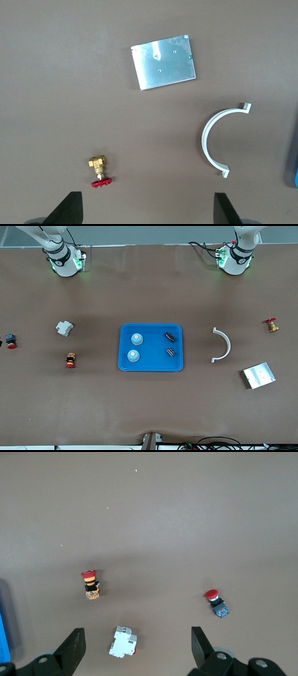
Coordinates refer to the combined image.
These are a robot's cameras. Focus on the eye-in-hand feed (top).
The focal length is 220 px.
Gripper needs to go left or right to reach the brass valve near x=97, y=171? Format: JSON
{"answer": "left"}
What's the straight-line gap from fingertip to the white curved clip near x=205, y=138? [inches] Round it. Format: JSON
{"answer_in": 16}
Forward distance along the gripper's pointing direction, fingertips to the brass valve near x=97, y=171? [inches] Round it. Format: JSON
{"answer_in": 15}
